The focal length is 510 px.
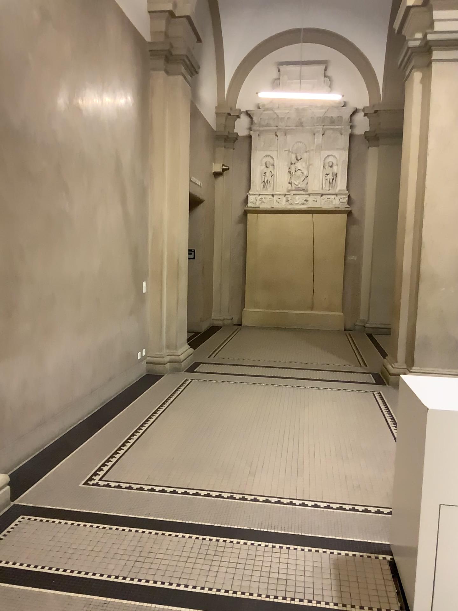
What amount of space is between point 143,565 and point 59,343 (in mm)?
2234

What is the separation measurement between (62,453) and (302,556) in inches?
83.0

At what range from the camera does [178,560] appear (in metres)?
2.65

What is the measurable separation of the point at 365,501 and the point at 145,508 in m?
1.42

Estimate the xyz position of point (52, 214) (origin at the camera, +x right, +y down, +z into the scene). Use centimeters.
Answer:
(-143, -68, 413)

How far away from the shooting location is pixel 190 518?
10.1 feet

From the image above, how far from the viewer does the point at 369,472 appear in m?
3.77

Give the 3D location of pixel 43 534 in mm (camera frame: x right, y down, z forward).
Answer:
(-1047, 1332, 2873)

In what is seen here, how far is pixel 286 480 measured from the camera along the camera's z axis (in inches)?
143

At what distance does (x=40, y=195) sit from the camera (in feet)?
12.9

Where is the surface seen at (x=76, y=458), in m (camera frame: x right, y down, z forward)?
(-1.16, 1.22, 3.89)

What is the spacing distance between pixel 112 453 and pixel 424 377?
8.35 feet

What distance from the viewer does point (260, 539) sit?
9.37 ft

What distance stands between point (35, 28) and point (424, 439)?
3.85 metres

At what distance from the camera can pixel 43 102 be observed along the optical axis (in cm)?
394

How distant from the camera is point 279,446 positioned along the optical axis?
167 inches

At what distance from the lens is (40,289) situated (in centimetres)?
399

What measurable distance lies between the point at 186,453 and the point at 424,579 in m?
2.17
